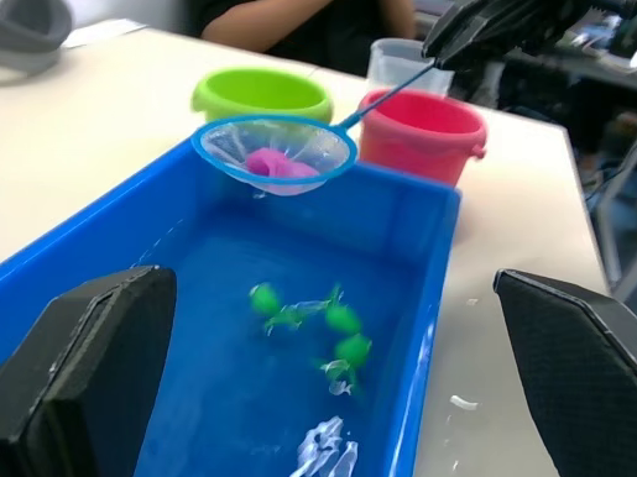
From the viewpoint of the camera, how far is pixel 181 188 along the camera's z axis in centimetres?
34.3

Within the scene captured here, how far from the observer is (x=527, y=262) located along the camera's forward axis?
44.3cm

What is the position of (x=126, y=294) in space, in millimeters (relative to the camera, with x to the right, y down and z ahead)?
(-30, 9, 75)

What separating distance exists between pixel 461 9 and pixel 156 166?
20.4 cm

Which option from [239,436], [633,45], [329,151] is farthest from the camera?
[633,45]

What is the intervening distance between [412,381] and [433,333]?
0.104ft

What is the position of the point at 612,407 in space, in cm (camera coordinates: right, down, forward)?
(4.0, 2.3, 6.5)

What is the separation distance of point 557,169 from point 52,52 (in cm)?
68.4

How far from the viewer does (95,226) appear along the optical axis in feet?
0.892

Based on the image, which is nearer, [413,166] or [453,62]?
[453,62]

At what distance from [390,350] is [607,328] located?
0.767ft

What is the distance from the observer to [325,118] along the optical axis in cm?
40.9

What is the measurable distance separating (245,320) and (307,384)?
0.201ft

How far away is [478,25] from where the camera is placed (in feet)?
0.836

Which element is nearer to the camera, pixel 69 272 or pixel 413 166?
pixel 69 272

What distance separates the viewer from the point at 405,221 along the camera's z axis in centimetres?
35.2

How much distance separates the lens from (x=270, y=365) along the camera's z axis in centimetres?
27.8

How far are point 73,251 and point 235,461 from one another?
137mm

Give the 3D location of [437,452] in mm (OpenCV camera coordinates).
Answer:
(64, 115, 259)

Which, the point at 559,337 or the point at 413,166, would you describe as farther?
the point at 413,166

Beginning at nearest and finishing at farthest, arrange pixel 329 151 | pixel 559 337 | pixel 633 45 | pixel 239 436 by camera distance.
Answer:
pixel 559 337 → pixel 239 436 → pixel 329 151 → pixel 633 45

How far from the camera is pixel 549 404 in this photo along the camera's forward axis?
0.080 metres

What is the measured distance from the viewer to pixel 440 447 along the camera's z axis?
0.862 feet
